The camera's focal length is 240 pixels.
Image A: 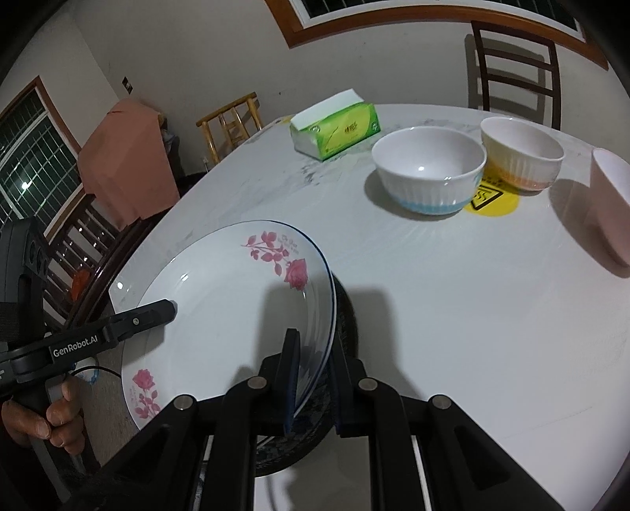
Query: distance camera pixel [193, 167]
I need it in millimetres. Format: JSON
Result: {"estimate_mm": 2109}
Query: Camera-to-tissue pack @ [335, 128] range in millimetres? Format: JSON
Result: {"estimate_mm": 327}
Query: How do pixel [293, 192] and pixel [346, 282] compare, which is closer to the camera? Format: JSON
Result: {"estimate": "pixel [346, 282]"}
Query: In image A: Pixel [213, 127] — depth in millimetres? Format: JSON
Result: {"estimate_mm": 1417}
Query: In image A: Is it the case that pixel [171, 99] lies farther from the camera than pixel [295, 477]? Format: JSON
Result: {"estimate": true}
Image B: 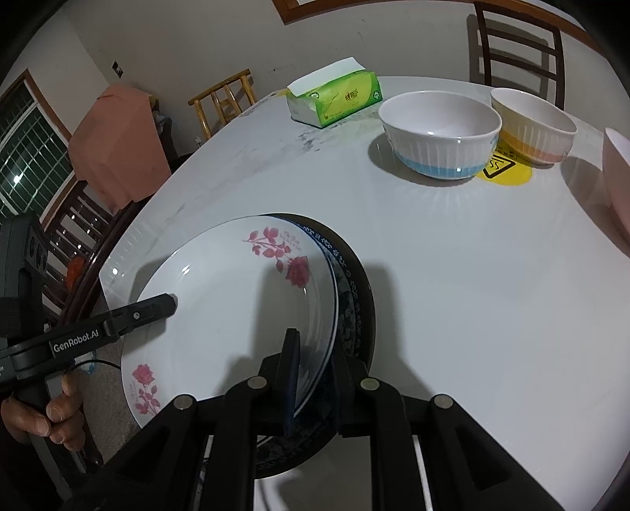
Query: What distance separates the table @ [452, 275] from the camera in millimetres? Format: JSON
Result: {"estimate_mm": 146}
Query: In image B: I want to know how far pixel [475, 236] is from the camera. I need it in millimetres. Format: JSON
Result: {"estimate_mm": 153}
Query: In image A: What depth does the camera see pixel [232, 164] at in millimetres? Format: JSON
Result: {"estimate_mm": 521}
